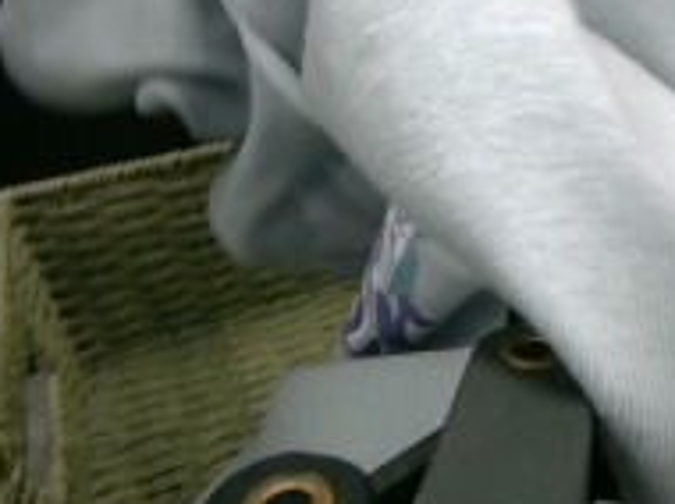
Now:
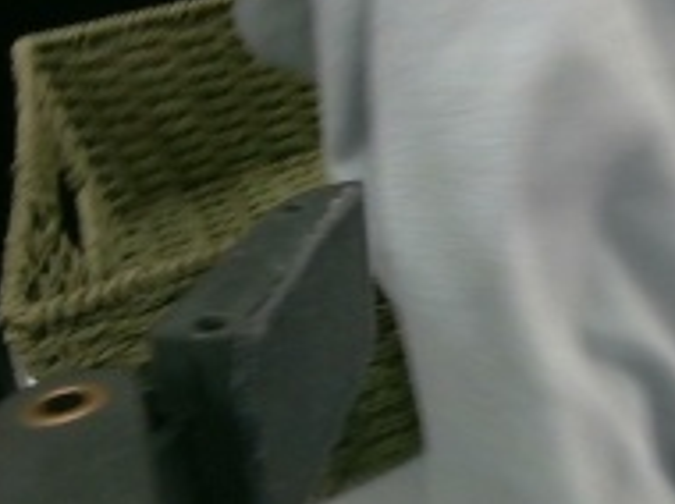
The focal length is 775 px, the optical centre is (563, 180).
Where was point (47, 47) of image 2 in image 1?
[26, 200]
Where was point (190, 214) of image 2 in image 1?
[164, 368]
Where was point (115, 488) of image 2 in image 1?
on the gripper
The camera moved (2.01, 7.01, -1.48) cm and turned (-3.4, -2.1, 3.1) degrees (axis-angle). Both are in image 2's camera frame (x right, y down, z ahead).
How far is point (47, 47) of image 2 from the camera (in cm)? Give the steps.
Match in image 1: (26, 200)
Lens distortion: small
With the camera's turn undone = (26, 200) rotated by (3.4, 2.1, -3.1) degrees = (68, 182)
Shift in y = 182 - 47 = 135 px
Pixels from centre = 182 - 180 = 2 px
Depth = (focal length * move down - pixels from centre * move ahead) / shift = (775 * 7.01 - 2 * (-1.48)) / 135 = (5432.75 - (-2.96)) / 135 = 5435.71 / 135 = 40.3 cm
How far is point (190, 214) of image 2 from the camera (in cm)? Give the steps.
Match in image 1: (164, 368)
Lens distortion: small
With the camera's turn undone = (164, 368) rotated by (3.4, 2.1, -3.1) degrees = (213, 337)
Shift in y = 337 - 214 = 123 px
Pixels from centre = 337 - 180 = 157 px
Depth = (focal length * move down - pixels from centre * move ahead) / shift = (775 * 7.01 - 157 * (-1.48)) / 123 = (5432.75 - (-232.36)) / 123 = 5665.11 / 123 = 46.1 cm
